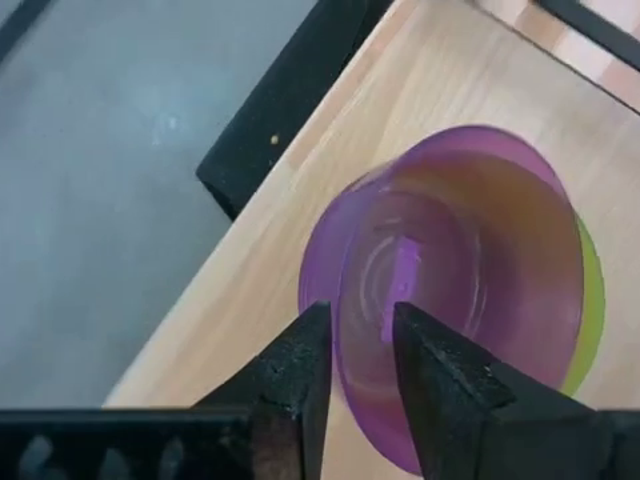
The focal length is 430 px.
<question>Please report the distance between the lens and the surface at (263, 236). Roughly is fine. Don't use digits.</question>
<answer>Twenty-one centimetres.</answer>
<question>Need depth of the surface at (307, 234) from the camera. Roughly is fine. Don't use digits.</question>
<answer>Twenty-one centimetres.</answer>
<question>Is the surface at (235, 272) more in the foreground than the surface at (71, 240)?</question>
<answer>Yes.</answer>
